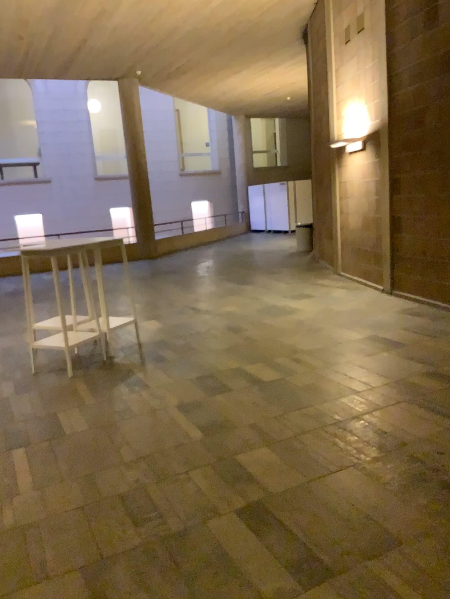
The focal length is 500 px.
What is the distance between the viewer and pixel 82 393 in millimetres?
4062

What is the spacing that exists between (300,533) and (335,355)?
8.03 feet

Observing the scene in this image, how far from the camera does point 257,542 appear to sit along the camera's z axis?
216cm

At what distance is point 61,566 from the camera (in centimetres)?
212

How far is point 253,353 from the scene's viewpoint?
4754mm

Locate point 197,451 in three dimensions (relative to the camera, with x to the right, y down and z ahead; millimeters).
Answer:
(-161, 945, 2986)

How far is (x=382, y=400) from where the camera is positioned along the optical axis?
3500 millimetres

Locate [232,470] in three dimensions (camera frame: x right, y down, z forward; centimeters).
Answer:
(4, 97, 275)

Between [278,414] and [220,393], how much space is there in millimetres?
608

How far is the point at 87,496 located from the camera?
2615 millimetres

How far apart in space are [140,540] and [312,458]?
1.05 m

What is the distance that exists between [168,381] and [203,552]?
2129mm

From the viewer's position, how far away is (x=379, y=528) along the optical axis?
86.3 inches

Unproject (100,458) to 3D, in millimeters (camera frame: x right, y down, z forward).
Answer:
(-733, 987, 2986)

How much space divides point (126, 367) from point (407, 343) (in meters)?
2.61

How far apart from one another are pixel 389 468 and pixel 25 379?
3.22 meters

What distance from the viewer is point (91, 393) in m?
4.05

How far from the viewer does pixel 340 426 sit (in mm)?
3176
